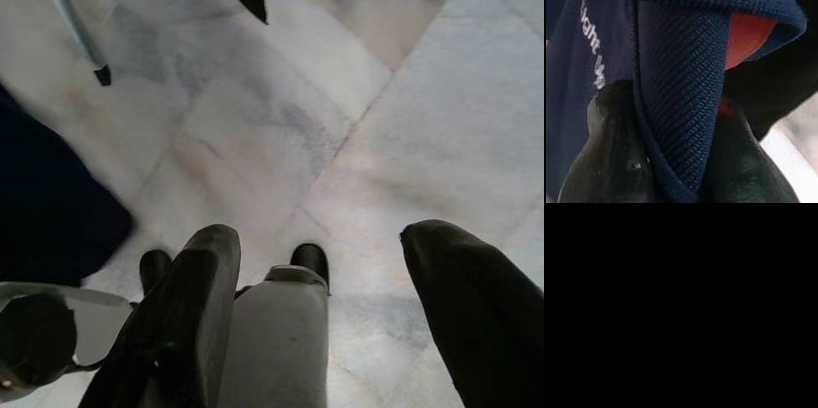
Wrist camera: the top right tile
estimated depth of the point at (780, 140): 92.1 centimeters.
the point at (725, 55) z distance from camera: 6.3 centimeters.
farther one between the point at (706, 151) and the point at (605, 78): The point at (605, 78).
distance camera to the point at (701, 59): 6.1 centimeters.
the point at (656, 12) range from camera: 6.1 centimeters.
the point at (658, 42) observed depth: 6.2 centimeters.
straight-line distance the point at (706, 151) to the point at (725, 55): 1.7 centimeters.
